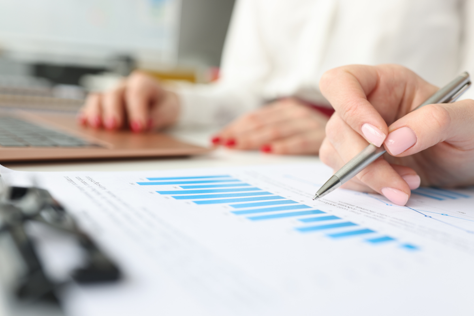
Measured across, the pen barrel at (449, 91) comes to 1 cm.
Along the camera's viewing axis, the pen barrel at (449, 91) is 34 cm out.
